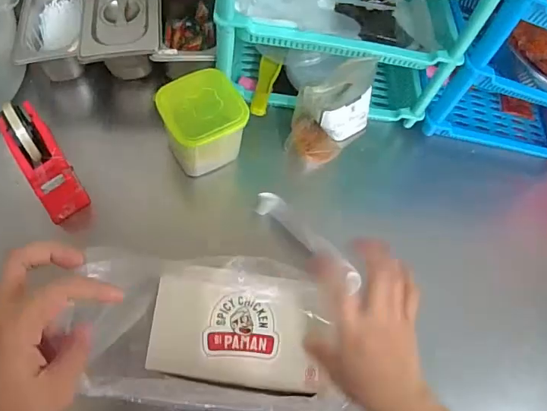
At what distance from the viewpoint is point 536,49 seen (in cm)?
57.9

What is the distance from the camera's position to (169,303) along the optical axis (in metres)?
0.44

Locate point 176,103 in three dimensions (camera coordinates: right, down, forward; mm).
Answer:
(-113, -123, 542)

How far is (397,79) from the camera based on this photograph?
70.0cm

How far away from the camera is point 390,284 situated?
1.242 feet

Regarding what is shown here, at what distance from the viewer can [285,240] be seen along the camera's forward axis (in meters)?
0.60

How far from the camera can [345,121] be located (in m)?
0.55

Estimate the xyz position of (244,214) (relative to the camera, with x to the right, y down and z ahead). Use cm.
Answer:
(-4.1, 1.3, 65.6)

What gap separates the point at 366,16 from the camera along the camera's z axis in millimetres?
575

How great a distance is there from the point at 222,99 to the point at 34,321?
15.13 inches

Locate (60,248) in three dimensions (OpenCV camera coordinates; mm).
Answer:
(-130, 25, 267)

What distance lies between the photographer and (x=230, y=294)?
1.481ft

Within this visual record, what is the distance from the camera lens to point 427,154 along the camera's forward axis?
0.72m
